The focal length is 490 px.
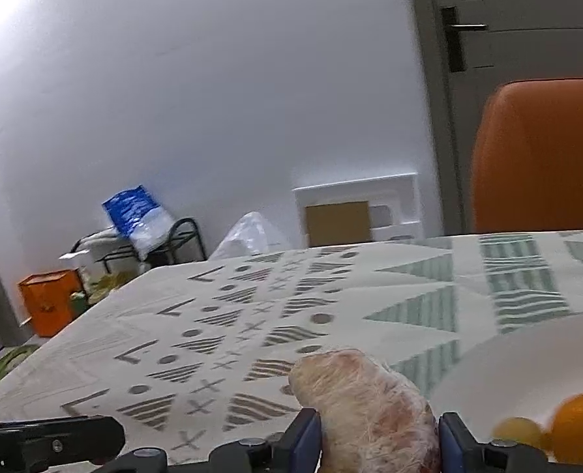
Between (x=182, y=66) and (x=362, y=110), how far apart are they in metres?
0.762

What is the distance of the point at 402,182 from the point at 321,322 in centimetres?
139.5

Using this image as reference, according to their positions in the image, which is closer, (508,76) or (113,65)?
(508,76)

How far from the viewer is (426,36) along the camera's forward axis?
1536mm

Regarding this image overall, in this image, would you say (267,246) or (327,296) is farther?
(267,246)

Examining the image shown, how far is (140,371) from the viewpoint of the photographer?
39.0cm

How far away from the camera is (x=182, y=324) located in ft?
1.537

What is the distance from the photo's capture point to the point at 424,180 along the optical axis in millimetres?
1710

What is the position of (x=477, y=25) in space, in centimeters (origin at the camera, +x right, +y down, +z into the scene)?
(59.2, -74.2, 146.2)

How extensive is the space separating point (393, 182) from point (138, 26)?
1.266 metres

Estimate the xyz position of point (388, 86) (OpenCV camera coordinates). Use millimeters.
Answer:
(325, -536, 1646)

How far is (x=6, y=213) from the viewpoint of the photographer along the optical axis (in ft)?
8.308

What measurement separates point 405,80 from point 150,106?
105.8cm

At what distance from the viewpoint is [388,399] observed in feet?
0.419

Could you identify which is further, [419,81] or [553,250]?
[419,81]

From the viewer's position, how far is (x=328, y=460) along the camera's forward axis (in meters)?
0.118

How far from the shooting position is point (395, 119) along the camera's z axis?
167.8 centimetres

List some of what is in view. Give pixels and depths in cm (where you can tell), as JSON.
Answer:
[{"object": "pale peeled citrus segment", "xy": [372, 442], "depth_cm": 11.6}, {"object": "small yellow fruit", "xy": [522, 432]}]
